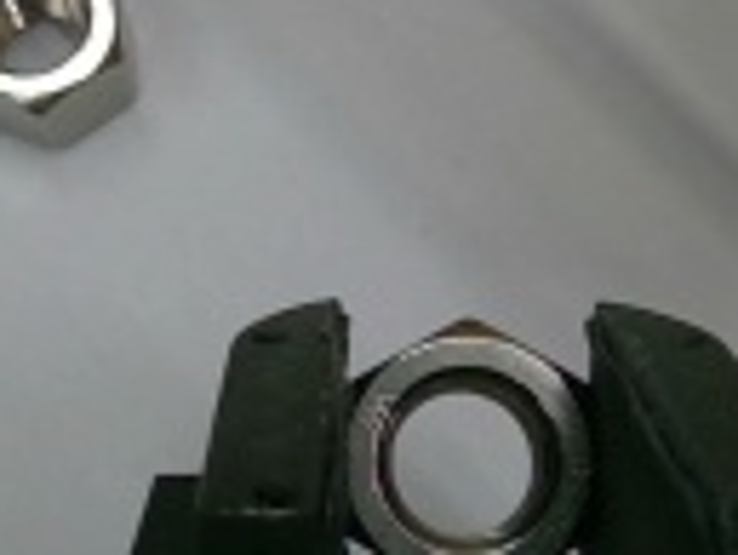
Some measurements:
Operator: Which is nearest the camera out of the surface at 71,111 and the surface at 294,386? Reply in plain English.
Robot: Of the surface at 71,111 and the surface at 294,386, the shallower in depth is the surface at 294,386.
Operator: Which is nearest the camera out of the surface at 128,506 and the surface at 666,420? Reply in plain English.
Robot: Of the surface at 128,506 and the surface at 666,420, the shallower in depth is the surface at 666,420.
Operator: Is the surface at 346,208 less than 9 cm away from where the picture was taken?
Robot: nope
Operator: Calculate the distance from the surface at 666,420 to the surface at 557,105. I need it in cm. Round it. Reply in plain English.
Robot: In the real scene, the surface at 666,420 and the surface at 557,105 are separated by 8 cm, point to point.
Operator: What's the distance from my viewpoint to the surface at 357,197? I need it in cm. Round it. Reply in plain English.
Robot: The camera sees the surface at 357,197 at a depth of 15 cm.
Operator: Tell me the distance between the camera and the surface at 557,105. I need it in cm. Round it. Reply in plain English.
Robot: Measured from the camera, the surface at 557,105 is 16 cm away.
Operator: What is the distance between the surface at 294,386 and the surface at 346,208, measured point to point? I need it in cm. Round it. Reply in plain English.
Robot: The straight-line distance between the surface at 294,386 and the surface at 346,208 is 7 cm.
